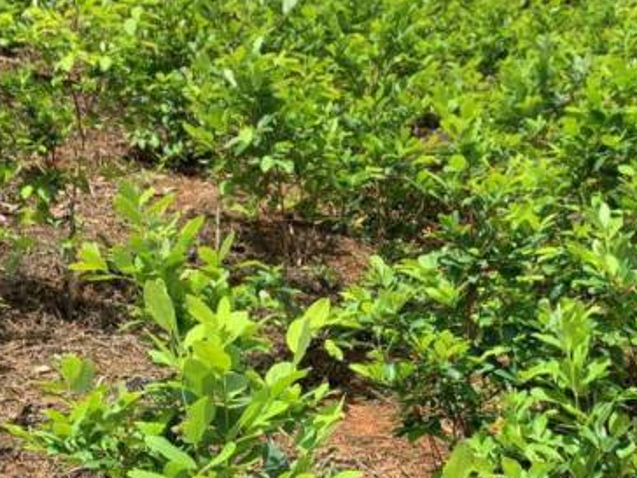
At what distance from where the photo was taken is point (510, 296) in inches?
103

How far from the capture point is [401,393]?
2.59 m

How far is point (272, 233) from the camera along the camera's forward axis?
4.52 meters

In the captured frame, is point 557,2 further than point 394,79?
Yes

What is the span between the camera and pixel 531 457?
1.80 meters

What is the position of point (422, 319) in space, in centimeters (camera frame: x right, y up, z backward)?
(28, -22, -259)

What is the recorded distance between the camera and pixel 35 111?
3.86 meters

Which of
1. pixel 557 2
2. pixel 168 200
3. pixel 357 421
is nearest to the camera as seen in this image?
pixel 168 200

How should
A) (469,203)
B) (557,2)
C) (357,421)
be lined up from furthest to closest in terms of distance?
(557,2), (357,421), (469,203)

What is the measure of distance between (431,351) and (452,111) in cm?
99

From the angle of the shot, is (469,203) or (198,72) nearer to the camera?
(469,203)

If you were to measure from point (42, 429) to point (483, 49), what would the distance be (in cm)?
427

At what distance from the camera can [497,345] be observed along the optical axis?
2.47 m

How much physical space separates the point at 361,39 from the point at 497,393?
7.18 ft

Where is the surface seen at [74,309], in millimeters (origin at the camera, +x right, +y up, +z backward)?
(-909, -267, -3814)

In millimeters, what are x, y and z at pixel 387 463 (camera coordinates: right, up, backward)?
(223, -720, -3112)

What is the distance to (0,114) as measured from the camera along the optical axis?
3.77m

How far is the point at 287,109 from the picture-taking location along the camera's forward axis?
11.1 ft

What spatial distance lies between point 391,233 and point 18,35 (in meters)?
1.60

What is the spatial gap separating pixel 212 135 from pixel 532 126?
3.88 feet

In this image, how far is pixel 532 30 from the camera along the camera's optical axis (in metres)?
5.93

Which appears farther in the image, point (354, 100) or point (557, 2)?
point (557, 2)

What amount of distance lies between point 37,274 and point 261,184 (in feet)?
3.24
